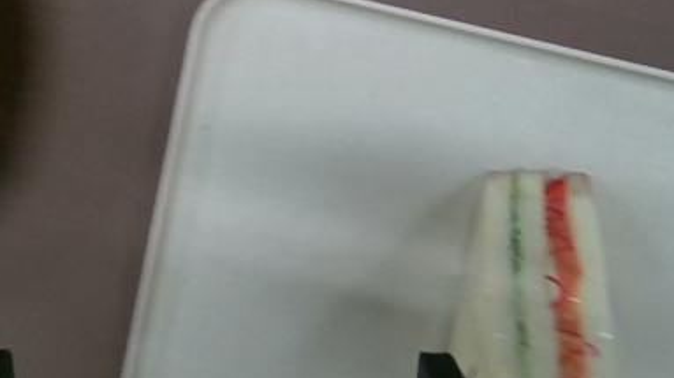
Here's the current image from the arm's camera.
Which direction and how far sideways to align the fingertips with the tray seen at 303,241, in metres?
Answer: 0.03 m to the right
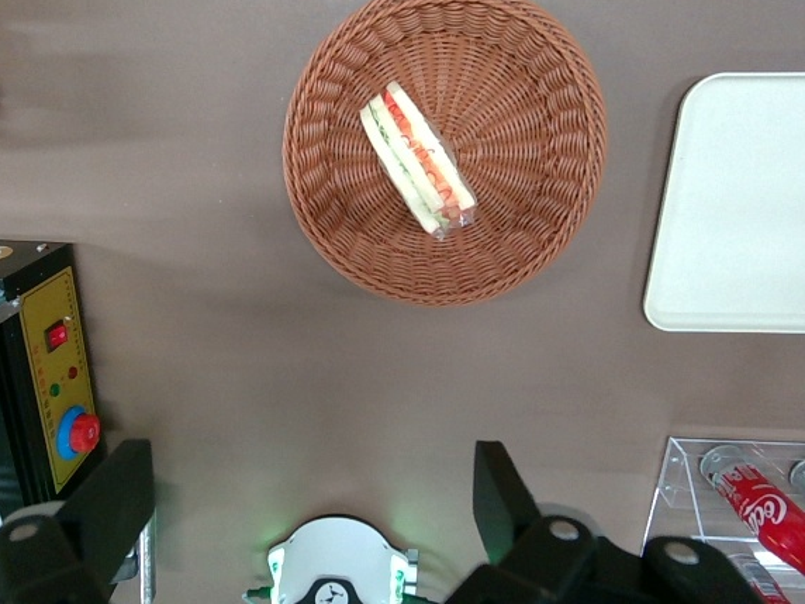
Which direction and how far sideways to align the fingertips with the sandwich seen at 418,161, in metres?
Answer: 0.06 m to the right
